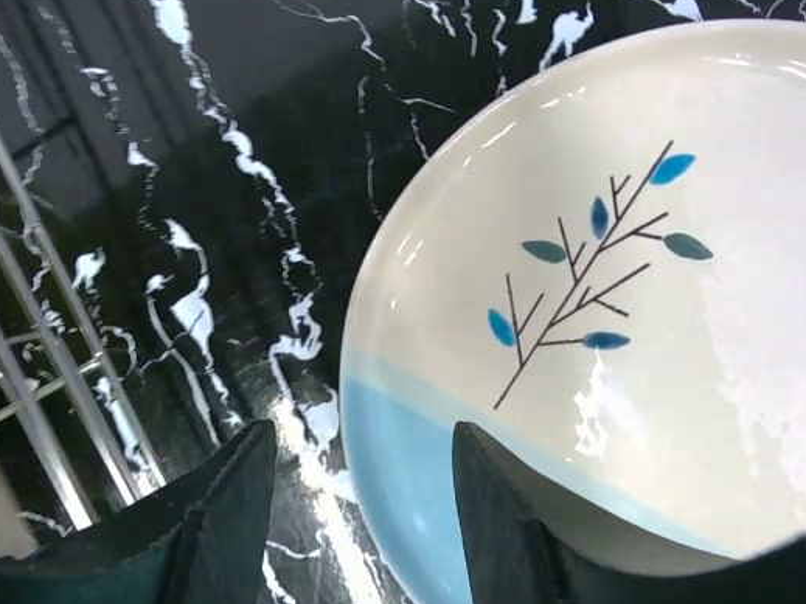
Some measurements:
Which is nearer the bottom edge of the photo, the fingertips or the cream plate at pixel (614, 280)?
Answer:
the fingertips
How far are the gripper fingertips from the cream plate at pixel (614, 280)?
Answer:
92 millimeters
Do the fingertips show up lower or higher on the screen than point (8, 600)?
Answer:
higher
